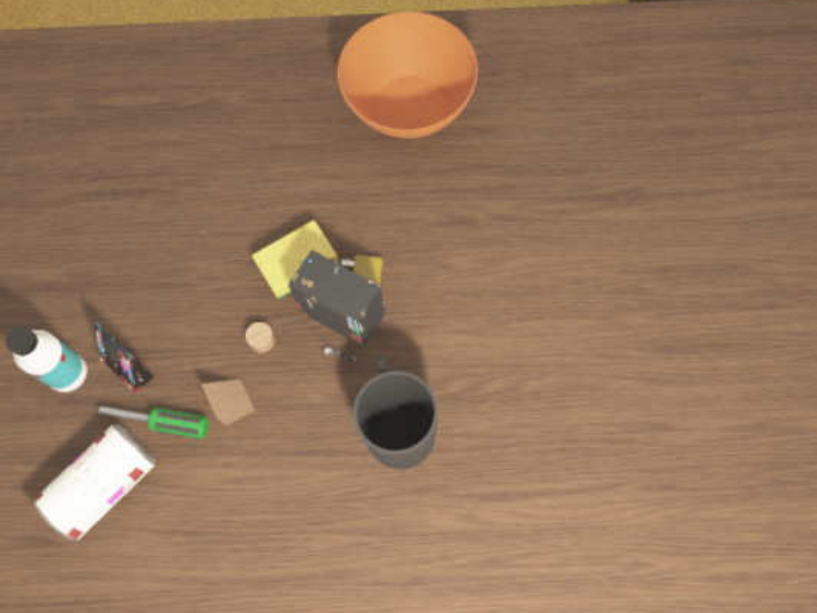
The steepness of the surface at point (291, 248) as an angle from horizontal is 0 degrees.
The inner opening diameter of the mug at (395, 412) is 8 cm.
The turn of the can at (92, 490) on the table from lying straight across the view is 47 degrees.
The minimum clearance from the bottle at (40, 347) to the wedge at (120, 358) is 2 cm.
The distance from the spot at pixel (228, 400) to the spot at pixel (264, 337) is 9 cm.
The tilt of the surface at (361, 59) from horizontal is 64 degrees.
